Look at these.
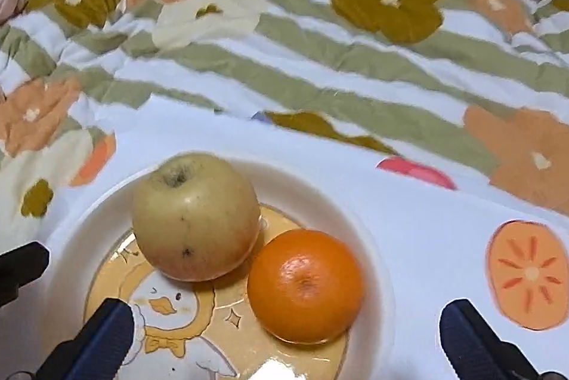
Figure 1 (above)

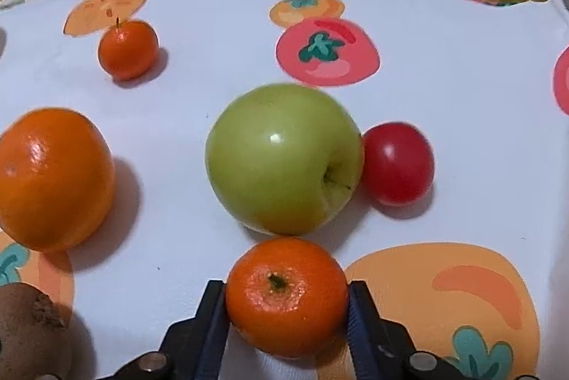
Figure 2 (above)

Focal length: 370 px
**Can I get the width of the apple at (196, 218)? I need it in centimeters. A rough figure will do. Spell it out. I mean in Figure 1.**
Seven centimetres.

